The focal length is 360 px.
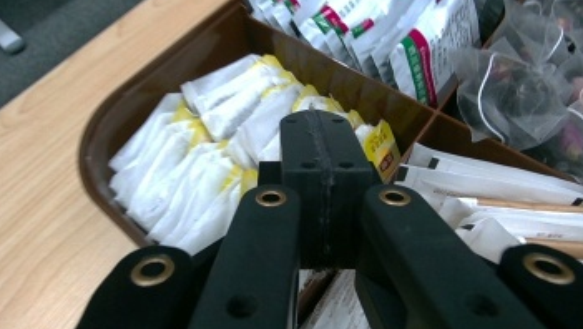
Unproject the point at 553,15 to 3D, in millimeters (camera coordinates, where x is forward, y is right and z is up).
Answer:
(179, 132, 75)

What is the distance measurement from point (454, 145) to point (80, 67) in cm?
27.1

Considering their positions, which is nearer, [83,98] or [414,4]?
[414,4]

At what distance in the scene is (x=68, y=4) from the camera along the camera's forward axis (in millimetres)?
1472

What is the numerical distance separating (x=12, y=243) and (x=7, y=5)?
1.825 meters

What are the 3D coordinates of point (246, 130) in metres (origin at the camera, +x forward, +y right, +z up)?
(0.183, -0.023, 0.017)

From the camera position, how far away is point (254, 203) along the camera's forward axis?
78 mm

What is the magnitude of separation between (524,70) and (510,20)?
0.122 ft

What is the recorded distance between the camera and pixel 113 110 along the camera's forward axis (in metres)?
0.173

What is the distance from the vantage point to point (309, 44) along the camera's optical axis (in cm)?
19.1

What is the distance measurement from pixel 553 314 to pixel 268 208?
0.165 ft

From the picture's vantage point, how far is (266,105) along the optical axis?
0.194 m

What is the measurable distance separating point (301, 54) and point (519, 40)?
0.351 ft

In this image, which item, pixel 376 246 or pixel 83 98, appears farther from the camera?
pixel 83 98

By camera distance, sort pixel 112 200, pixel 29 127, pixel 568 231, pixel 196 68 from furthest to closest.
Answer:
pixel 29 127 > pixel 196 68 > pixel 112 200 > pixel 568 231

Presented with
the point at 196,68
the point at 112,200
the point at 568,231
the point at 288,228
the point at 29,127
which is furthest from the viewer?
the point at 29,127

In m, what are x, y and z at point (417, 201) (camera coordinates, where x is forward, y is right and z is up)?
(0.079, 0.028, -0.008)

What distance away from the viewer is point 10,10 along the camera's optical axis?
1482 mm

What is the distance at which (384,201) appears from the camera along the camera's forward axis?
3.12 inches

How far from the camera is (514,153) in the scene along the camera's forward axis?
148mm

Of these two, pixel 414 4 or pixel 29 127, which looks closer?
pixel 414 4

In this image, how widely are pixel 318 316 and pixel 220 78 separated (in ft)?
0.447

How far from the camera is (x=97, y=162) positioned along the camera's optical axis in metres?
0.163
